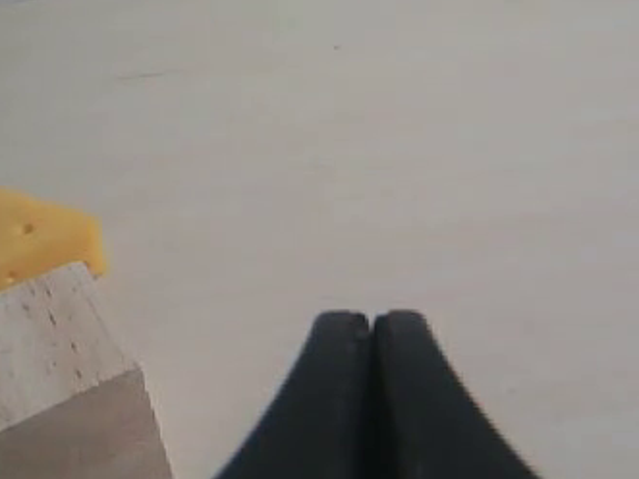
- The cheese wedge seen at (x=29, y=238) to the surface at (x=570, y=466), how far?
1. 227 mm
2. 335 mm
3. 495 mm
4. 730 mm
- 1.
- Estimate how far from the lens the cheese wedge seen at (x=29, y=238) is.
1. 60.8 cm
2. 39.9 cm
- 2.
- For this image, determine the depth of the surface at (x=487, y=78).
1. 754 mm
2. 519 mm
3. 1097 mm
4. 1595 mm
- 2.
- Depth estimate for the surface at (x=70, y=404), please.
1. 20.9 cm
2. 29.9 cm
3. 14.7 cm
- 2.
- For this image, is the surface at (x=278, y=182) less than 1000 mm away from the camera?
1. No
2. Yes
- 2.
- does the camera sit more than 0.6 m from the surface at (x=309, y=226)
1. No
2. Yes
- 1.
